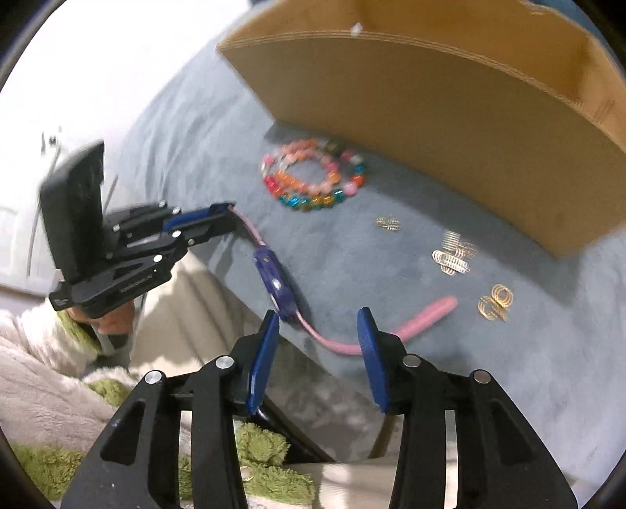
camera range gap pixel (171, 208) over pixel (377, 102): 6.5cm.
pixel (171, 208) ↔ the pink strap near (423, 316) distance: 22.8cm.
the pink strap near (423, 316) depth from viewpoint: 13.9cm.
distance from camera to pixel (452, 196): 15.1cm.
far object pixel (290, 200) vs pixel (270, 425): Pixel (270, 425).
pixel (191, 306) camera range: 28.5cm.
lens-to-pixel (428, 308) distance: 14.1cm.
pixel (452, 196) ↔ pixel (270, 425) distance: 36.2cm.
